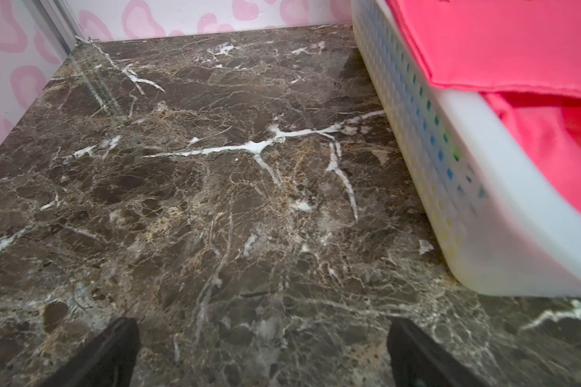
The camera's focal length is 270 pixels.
Question: Tell me the horizontal and vertical moves to align the end effector with the white basket at (559, 248). Report lengths in inches.
Answer: 3.0 inches right and 1.7 inches up

Question: How far does the white basket at (559, 248) lie from the point of view of this shot (inches)?
Answer: about 2.6 inches

